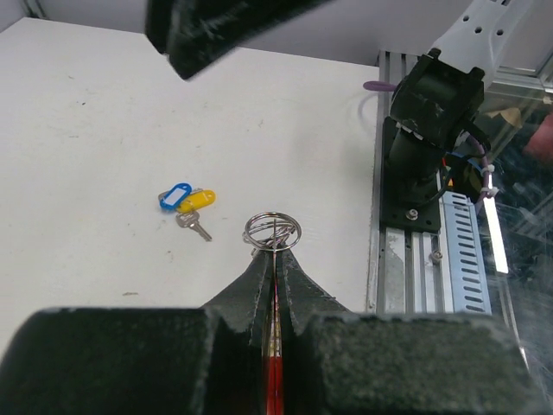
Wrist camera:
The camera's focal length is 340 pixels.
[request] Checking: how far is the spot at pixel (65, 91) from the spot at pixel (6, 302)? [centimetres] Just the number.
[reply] 35.0
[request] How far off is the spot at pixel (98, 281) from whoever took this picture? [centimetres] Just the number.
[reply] 34.4
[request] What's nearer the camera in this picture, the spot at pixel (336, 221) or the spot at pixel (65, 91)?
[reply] spot at pixel (336, 221)
